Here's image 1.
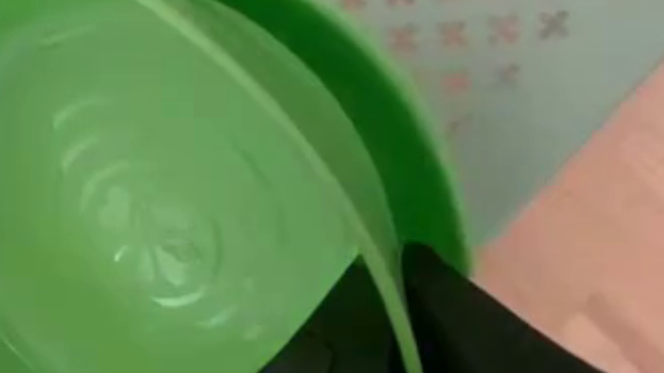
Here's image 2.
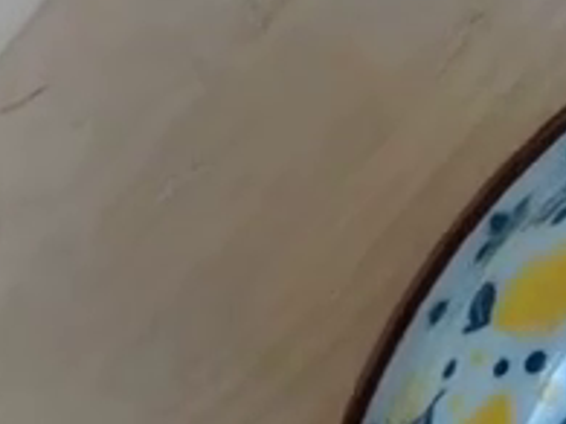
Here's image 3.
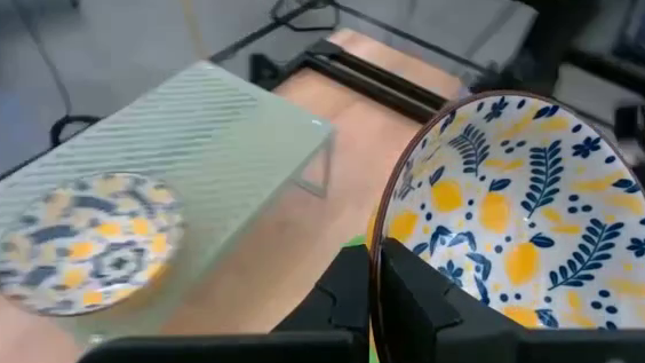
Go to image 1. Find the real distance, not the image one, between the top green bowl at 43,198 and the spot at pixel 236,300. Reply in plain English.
Around 0.046 m.

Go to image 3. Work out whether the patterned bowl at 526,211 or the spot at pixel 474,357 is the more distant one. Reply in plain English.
The patterned bowl at 526,211 is more distant.

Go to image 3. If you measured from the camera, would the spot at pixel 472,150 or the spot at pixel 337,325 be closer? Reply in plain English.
Should be the spot at pixel 337,325.

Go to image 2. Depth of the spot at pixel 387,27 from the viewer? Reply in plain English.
Somewhere near 0.138 m.

